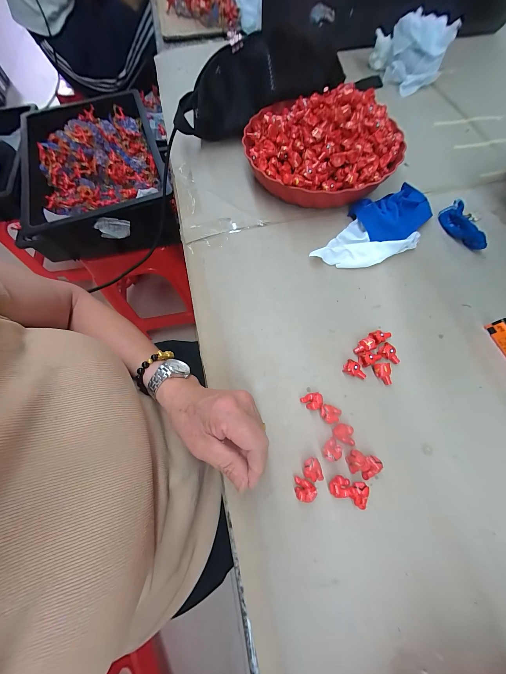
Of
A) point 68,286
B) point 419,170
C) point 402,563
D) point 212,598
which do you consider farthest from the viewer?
point 212,598

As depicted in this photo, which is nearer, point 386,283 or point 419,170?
point 386,283

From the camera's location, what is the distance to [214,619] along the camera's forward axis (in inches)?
29.63

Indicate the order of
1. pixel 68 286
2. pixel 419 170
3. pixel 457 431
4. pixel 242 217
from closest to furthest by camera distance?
pixel 457 431, pixel 68 286, pixel 242 217, pixel 419 170

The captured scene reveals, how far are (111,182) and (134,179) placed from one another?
58 millimetres

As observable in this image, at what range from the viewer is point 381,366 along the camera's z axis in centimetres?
27.3

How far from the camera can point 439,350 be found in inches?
11.62

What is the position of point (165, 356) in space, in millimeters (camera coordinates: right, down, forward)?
(-104, 23, 286)

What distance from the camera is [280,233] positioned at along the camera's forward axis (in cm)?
35.8

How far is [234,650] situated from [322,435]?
0.95 metres

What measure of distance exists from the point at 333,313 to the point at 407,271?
0.12 metres

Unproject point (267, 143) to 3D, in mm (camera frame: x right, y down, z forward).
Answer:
(22, -294, 363)

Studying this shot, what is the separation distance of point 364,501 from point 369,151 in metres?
0.44

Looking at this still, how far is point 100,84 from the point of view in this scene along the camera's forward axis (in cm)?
84.4

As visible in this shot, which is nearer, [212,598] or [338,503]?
[338,503]

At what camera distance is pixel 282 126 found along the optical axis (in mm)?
345

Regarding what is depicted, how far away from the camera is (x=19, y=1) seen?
0.71m

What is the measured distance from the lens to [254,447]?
0.640 ft

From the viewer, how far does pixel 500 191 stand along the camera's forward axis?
1.293 ft

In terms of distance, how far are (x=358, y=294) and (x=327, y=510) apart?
0.25 metres

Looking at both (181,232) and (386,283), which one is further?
(181,232)

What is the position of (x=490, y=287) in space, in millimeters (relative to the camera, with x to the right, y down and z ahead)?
(325, -68, 328)

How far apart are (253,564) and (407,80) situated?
88.1 centimetres
